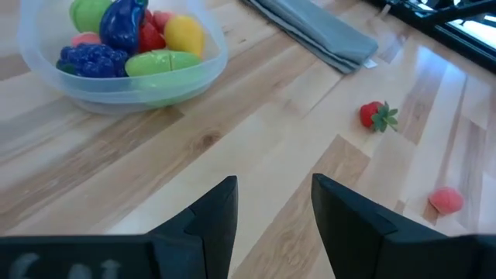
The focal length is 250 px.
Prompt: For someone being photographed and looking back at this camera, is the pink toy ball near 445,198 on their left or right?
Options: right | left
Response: left

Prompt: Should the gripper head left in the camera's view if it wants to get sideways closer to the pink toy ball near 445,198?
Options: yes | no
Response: no

